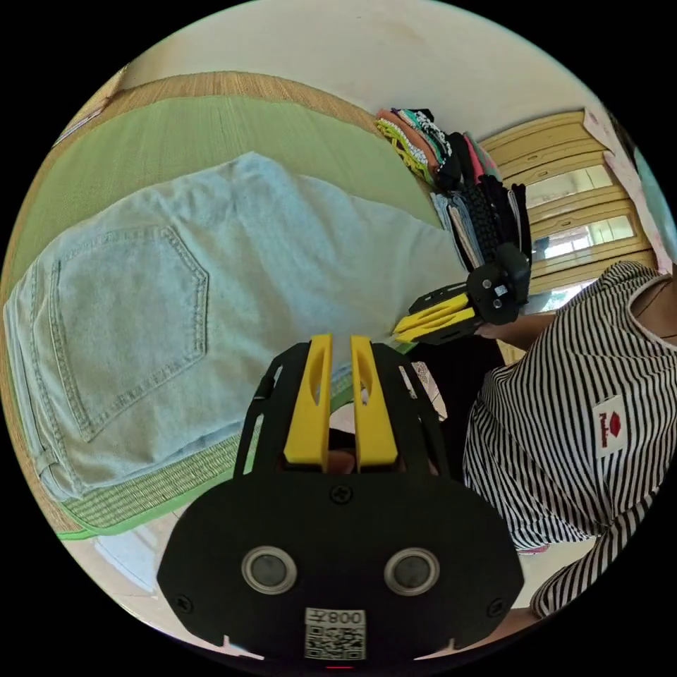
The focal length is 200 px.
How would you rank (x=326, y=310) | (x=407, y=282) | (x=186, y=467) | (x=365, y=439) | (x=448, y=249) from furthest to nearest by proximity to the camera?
(x=448, y=249) → (x=407, y=282) → (x=326, y=310) → (x=186, y=467) → (x=365, y=439)

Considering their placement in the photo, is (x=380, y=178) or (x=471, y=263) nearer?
(x=380, y=178)

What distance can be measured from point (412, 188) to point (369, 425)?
86.2 cm

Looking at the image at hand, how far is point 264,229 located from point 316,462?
26.9cm

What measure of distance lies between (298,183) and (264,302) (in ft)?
0.672

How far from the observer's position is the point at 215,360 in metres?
0.189

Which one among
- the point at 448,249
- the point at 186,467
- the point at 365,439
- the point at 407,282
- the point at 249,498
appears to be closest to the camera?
the point at 249,498

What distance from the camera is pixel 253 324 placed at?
218mm

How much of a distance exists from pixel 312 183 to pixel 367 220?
138mm

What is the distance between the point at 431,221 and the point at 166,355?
870 millimetres

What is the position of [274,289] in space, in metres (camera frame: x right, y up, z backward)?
(-0.085, 0.070, -0.237)

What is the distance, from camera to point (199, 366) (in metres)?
0.178

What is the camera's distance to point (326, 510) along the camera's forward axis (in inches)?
1.70

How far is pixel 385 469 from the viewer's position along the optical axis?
2.39 inches

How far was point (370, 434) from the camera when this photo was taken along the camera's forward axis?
7.0 centimetres

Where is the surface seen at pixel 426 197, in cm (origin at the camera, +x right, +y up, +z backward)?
(35.7, 63.0, -66.3)

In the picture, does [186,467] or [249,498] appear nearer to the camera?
[249,498]

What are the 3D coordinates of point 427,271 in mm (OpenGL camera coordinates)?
(228, 200, -487)

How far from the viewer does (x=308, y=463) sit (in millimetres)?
61

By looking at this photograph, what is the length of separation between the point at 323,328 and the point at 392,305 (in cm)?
16.6

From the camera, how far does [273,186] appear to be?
0.218 metres

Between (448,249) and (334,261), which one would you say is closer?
(334,261)

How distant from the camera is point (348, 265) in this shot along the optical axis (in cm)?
31.5
